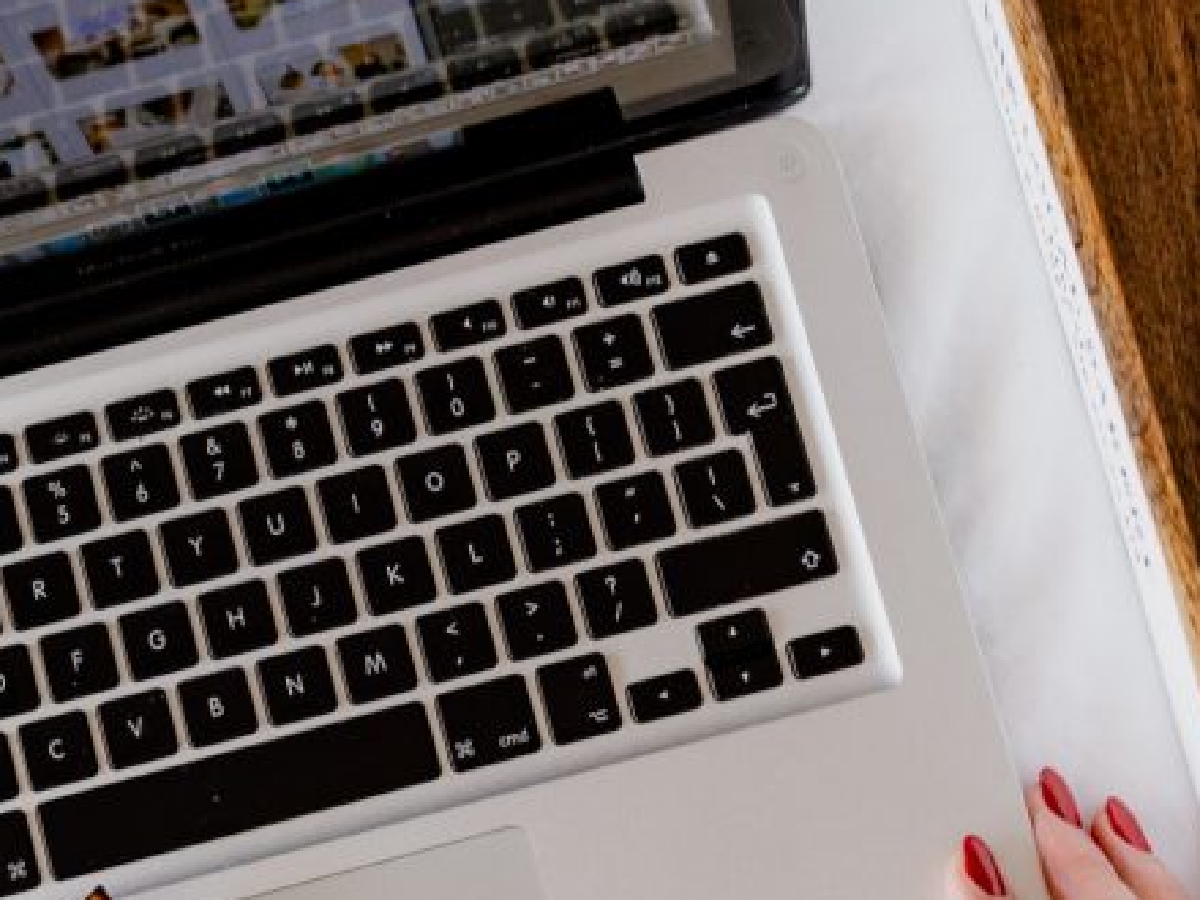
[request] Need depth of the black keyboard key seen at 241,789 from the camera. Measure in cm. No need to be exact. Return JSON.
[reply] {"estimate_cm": 60}
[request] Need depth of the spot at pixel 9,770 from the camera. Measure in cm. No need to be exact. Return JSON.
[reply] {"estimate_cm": 60}
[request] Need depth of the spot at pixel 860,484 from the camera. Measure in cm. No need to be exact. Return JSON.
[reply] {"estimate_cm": 60}
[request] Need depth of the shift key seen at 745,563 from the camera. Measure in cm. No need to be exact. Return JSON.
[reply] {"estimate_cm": 60}
